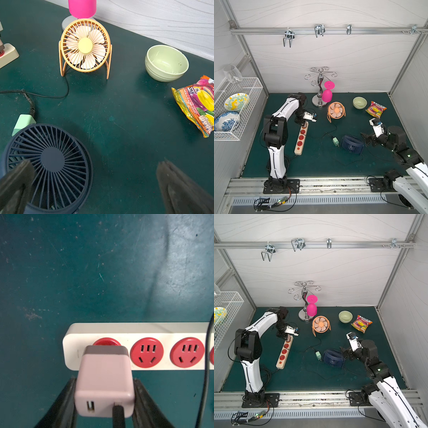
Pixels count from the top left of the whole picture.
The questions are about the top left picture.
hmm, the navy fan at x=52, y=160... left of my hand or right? Easy: left.
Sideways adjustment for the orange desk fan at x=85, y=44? Should be 2.3 centimeters left.
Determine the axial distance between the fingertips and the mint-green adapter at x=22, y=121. 16.3 centimeters along the approach axis.
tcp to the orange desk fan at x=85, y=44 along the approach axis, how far 31.0 centimeters in the pointing direction.
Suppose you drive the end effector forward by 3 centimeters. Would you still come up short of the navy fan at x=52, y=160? yes
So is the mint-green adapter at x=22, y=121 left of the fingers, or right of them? From what I can see, left.
